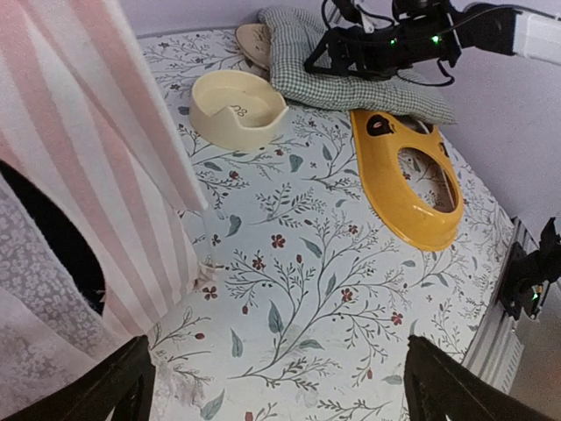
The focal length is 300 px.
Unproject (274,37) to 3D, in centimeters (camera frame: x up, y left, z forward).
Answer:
(29.2, 0.5, 46.1)

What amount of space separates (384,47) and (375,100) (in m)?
0.12

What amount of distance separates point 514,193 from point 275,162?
616 mm

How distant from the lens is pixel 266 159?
1.231ft

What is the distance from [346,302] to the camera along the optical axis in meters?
0.31

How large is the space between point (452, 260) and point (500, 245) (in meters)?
0.20

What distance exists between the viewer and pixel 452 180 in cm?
44.5

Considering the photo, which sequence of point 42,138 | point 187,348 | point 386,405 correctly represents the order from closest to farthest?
point 42,138 < point 187,348 < point 386,405

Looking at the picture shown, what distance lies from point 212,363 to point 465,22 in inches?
16.86

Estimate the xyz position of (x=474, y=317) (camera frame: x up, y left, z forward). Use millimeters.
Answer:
(-165, -295, 360)

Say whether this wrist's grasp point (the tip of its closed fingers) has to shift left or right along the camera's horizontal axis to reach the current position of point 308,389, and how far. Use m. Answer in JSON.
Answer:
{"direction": "right", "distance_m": 0.029}

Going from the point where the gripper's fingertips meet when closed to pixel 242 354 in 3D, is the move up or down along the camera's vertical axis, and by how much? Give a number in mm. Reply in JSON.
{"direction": "down", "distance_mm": 80}

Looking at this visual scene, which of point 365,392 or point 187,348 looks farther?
point 365,392

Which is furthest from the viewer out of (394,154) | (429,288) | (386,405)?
(394,154)

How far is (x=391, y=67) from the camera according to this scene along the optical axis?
0.35m

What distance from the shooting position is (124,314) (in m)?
0.15

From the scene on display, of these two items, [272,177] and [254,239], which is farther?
[272,177]

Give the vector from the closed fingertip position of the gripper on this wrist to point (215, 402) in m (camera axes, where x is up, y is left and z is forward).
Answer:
(-0.112, 0.053, 0.117)

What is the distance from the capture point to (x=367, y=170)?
16.58 inches

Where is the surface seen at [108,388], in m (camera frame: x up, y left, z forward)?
(-0.050, 0.047, 0.063)

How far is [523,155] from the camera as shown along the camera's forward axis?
52.5 cm

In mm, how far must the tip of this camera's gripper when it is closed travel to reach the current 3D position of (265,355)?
176

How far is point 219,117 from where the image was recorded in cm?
32.1

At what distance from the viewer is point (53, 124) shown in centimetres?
6.8

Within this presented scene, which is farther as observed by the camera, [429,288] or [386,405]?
[429,288]

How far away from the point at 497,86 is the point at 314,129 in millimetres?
467

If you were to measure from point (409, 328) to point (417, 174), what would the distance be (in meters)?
0.28
